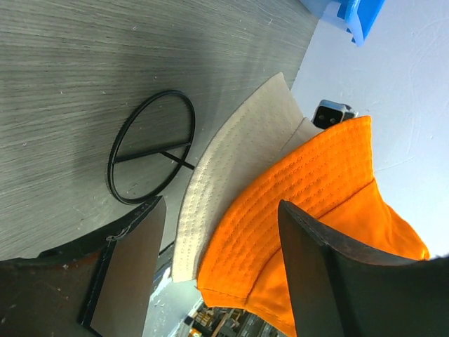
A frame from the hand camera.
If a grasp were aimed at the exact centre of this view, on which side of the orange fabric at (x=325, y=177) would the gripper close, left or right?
Left
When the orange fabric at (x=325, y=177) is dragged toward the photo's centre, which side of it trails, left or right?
Right
